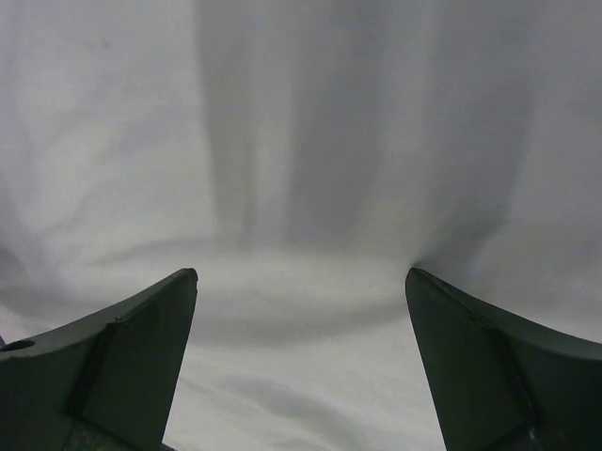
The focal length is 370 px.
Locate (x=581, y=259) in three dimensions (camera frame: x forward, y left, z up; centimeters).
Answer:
(12.1, -9.2, -1.0)

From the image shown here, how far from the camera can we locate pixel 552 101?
10.1cm

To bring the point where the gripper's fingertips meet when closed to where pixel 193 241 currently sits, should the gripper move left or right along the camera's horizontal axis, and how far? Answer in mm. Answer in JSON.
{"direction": "left", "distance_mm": 54}

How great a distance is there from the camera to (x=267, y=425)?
263 millimetres

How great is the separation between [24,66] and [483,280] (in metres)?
0.220

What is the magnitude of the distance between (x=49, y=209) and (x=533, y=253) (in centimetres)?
25.4

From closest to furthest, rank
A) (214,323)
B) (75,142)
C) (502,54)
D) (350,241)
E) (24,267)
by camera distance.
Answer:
1. (502,54)
2. (350,241)
3. (75,142)
4. (214,323)
5. (24,267)

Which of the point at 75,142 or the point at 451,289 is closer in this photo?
the point at 451,289

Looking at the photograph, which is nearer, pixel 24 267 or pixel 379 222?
pixel 379 222

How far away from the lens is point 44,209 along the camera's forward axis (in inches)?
8.81

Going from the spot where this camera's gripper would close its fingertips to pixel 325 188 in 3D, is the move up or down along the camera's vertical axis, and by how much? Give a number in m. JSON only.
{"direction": "up", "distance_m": 0.035}

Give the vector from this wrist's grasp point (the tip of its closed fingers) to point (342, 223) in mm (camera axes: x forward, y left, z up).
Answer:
(-2, -17, 22)

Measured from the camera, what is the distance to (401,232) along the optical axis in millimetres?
140

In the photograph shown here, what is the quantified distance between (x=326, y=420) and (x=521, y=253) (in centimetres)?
16.3

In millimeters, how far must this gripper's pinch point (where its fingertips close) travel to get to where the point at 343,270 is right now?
21

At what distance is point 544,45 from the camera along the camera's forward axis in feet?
0.315

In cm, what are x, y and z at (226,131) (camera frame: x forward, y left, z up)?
(14.5, 3.1, 3.9)

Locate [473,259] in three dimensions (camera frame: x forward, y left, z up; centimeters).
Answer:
(13.5, -6.2, -1.1)

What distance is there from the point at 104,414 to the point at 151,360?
0.025 meters

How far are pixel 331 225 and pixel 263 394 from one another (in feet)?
0.486

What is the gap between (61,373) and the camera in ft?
0.220

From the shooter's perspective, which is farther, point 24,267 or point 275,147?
point 24,267

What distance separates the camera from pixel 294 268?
168 millimetres

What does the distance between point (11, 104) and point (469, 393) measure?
0.778ft

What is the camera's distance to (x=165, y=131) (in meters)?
0.156

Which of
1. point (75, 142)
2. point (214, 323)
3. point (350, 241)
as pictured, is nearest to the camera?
point (350, 241)

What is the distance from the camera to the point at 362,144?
128mm
